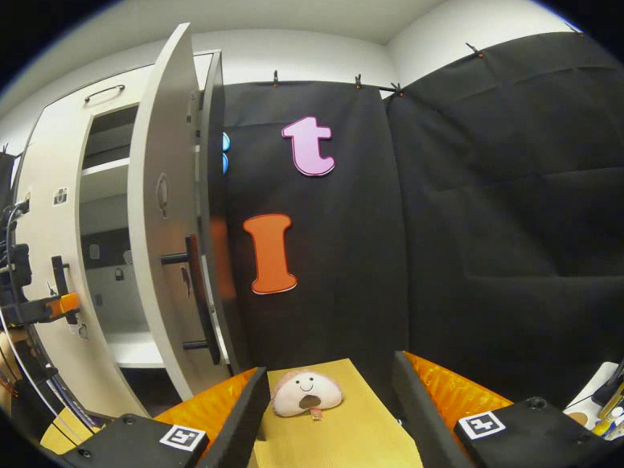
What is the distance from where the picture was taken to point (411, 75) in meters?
1.136

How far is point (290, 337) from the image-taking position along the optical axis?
95.3 cm

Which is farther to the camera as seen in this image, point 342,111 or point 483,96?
point 342,111

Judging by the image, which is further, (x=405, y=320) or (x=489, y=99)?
(x=405, y=320)

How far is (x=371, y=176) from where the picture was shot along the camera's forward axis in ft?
3.439

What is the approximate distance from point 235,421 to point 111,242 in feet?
2.430

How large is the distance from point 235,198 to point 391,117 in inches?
34.66

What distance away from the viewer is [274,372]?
2.924ft

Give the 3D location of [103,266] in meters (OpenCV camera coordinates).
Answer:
(-0.607, 0.085, 0.560)

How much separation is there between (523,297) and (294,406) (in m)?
0.857

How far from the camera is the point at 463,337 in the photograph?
2.770 feet

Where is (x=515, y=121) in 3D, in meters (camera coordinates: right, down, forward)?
(0.663, -0.453, 0.578)

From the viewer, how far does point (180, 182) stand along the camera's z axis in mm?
331

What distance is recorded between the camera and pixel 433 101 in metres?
0.893

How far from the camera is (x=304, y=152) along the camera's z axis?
3.227 ft

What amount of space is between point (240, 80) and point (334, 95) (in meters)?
0.450

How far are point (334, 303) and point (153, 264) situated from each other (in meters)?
0.887

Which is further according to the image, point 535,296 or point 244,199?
point 244,199

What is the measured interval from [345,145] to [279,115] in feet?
1.028

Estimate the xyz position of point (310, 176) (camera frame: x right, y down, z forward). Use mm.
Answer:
(-6, -257, 989)

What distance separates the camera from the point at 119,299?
56.4 cm
